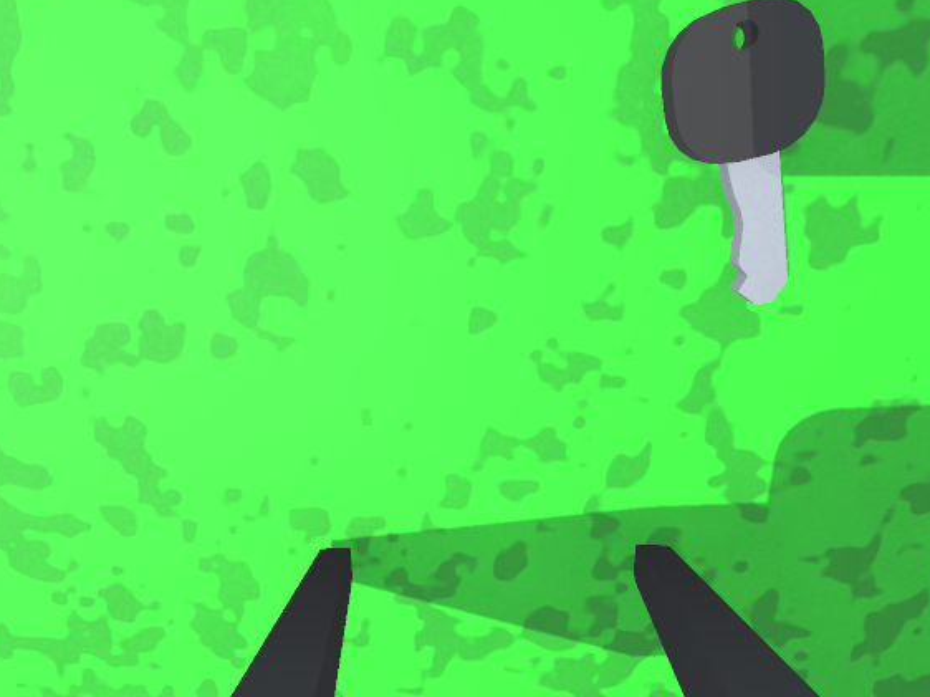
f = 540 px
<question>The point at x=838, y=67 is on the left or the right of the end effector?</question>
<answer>right</answer>
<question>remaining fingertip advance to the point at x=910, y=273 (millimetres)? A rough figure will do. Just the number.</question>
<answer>6</answer>
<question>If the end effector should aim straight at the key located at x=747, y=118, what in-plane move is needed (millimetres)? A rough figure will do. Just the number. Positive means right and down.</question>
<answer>(+35, -79)</answer>
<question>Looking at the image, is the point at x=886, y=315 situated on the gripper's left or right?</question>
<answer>right</answer>
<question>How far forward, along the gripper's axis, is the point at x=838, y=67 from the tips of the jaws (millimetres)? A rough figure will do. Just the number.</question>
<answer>5</answer>
